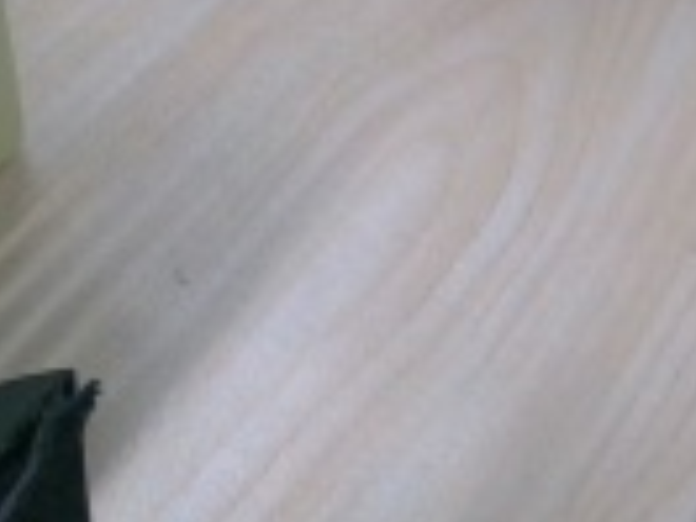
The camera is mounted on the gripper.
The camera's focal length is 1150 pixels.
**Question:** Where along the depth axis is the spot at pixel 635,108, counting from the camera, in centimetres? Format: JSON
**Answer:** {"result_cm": 20}

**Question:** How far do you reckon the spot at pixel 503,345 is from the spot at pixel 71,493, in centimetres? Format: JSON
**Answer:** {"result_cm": 9}

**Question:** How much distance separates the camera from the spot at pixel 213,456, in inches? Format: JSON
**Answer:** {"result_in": 6}

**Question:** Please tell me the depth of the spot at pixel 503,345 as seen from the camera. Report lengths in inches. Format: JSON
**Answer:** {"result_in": 7}

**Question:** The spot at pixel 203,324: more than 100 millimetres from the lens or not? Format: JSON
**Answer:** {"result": true}

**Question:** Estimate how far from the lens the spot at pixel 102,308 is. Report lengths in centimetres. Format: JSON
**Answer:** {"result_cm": 16}

